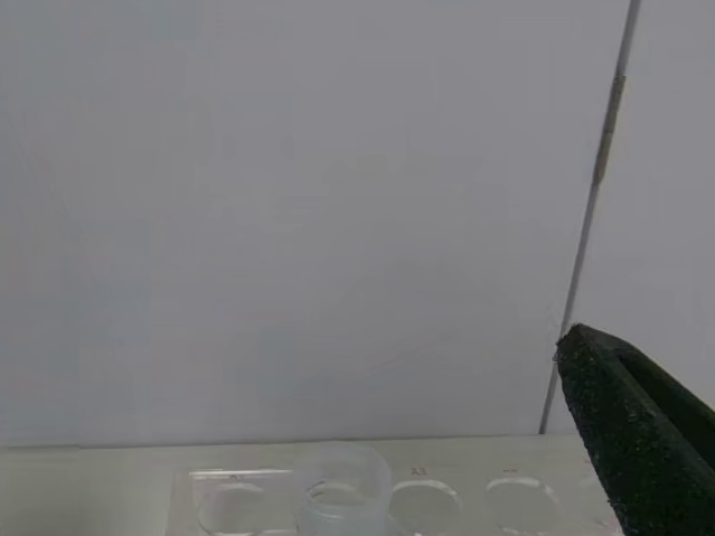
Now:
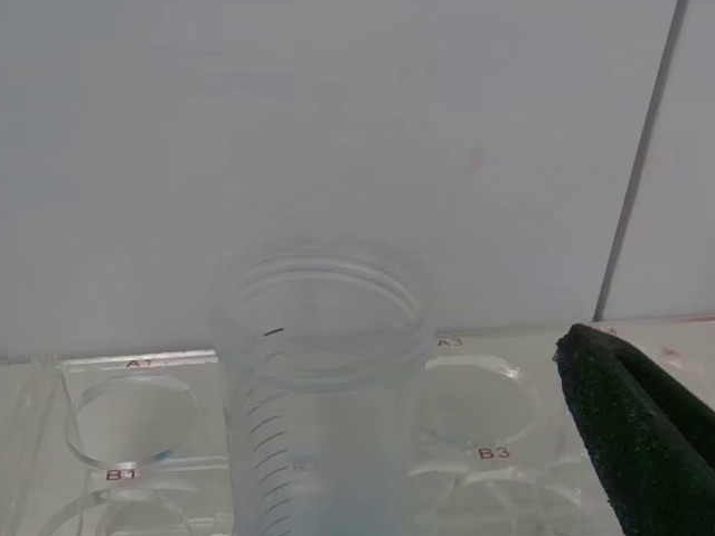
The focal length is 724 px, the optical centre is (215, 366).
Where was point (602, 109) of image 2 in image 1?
[538, 297]
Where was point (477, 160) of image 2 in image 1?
[454, 326]
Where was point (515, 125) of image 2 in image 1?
[479, 306]
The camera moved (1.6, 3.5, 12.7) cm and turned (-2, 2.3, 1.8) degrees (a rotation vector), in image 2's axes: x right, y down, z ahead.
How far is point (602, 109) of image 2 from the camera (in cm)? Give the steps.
In image 1: (538, 297)
Lens distortion: small
Corrected for the turn = (538, 297) rotated by (2, -2.3, -1.8) degrees = (502, 263)
Parallax in y = 263 − 109 = 154 px
Pixels from centre = 263 − 366 = -103 px
Depth = (focal length × move down − pixels from centre × move ahead) / parallax = (724 × 3.5 − (-103) × 12.7) / 154 = (2534 − (-1308.1)) / 154 = 3842.1 / 154 = 24.9 cm
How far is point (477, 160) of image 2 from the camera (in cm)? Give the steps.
In image 1: (454, 326)
Lens distortion: small
Corrected for the turn = (454, 326) rotated by (2, -2.3, -1.8) degrees = (421, 294)
Parallax in y = 294 − 160 = 134 px
Pixels from centre = 294 − 366 = -72 px
Depth = (focal length × move down − pixels from centre × move ahead) / parallax = (724 × 3.5 − (-72) × 12.7) / 134 = (2534 − (-914.4)) / 134 = 3448.4 / 134 = 25.7 cm
